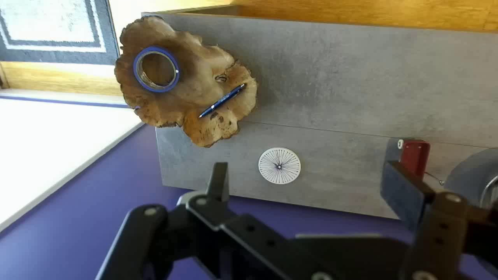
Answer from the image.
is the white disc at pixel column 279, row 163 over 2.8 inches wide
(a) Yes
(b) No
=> (a)
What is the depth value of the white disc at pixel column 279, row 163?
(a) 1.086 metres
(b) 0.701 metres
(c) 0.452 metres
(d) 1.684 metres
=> (b)
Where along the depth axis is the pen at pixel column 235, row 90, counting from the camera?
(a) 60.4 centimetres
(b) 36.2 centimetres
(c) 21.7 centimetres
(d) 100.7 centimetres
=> (a)
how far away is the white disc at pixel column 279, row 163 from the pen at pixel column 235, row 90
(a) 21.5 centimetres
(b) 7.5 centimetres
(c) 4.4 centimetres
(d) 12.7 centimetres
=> (a)
